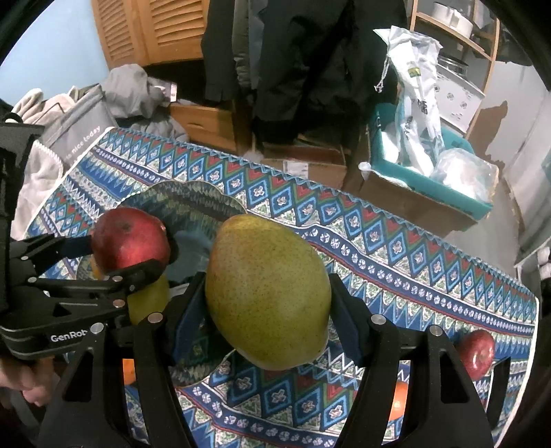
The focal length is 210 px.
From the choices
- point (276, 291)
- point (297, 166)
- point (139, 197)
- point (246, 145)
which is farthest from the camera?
point (246, 145)

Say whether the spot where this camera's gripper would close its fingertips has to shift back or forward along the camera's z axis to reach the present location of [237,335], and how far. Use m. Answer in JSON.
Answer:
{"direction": "back", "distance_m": 0.045}

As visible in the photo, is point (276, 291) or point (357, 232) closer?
point (276, 291)

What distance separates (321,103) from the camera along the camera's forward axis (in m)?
0.48

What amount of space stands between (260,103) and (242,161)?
23.5cm

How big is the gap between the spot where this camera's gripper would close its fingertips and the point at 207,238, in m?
0.15

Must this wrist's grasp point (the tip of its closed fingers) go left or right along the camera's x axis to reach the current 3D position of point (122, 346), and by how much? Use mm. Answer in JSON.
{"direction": "left", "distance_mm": 55}

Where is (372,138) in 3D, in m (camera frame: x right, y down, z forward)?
(0.241, -0.193, 0.415)

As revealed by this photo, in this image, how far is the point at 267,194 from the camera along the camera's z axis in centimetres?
27.9

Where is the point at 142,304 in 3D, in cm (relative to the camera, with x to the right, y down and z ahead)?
(-10.2, 6.7, 14.4)

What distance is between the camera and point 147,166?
32.5cm

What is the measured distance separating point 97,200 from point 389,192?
0.58 m

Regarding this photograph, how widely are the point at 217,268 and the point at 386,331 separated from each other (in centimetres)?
7.5

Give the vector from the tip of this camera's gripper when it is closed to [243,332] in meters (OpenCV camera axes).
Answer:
(-0.011, 0.010, -0.047)

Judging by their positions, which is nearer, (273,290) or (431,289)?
(273,290)

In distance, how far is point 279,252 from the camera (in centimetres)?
8.6

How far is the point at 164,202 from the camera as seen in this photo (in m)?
0.29

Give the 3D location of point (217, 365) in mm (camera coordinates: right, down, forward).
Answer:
(-49, 142, 173)

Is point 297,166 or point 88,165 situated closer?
point 88,165

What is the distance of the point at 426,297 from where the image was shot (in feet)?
0.67

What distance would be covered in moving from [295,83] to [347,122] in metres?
0.19

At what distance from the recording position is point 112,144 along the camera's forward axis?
36.7cm

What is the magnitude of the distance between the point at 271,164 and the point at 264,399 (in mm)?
602

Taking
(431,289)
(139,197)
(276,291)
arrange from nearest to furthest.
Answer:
(276,291), (431,289), (139,197)

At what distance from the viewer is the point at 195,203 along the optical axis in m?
0.28

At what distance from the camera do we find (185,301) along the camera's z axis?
0.08 m

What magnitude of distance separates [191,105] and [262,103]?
0.47 m
